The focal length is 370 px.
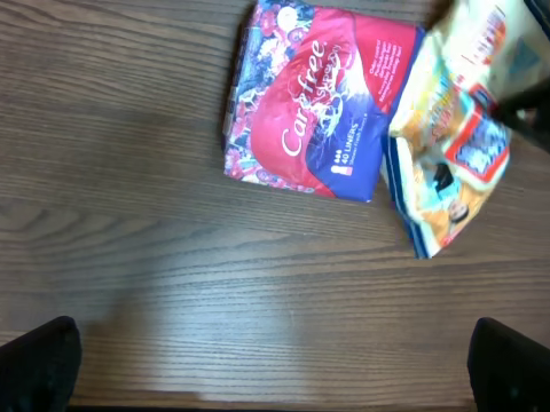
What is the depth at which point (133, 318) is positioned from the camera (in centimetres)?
34.6

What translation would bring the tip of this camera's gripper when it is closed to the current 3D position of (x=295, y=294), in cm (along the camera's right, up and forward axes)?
(2.2, -5.2, 26.8)

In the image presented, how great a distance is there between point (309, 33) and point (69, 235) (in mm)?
254

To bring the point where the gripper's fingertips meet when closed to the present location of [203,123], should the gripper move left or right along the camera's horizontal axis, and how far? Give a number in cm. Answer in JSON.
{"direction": "left", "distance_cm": 5.7}

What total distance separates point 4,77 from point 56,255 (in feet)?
0.49

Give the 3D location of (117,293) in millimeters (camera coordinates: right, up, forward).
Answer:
(-144, -80, 337)

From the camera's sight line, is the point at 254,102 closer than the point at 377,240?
Yes

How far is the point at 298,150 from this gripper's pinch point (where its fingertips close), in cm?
18.6

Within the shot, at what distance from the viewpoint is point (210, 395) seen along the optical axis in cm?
38.3

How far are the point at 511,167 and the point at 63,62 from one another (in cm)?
40.2

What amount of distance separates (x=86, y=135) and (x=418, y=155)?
0.27 meters

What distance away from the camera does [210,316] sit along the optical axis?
0.36 meters

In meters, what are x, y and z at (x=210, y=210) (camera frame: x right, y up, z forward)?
(-0.057, -0.003, 0.328)

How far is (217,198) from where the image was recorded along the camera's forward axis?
0.33m

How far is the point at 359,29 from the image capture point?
0.810 ft

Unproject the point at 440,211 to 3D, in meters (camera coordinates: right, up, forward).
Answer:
(0.136, -0.004, 0.308)

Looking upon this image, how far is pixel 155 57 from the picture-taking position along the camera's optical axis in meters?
0.29

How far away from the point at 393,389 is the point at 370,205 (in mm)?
221

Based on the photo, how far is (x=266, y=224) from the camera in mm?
339

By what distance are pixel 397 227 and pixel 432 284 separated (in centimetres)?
7.9

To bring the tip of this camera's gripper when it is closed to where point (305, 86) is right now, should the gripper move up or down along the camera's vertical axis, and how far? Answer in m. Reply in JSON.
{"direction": "up", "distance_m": 0.115}

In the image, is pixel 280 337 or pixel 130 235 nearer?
pixel 130 235

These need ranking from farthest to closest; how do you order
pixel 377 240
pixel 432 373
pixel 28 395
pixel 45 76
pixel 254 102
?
1. pixel 432 373
2. pixel 377 240
3. pixel 45 76
4. pixel 254 102
5. pixel 28 395

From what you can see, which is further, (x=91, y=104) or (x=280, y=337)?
(x=280, y=337)

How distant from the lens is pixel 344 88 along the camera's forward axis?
9.93 inches

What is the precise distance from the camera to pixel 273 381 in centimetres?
38.9

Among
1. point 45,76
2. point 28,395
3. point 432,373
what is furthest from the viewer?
point 432,373
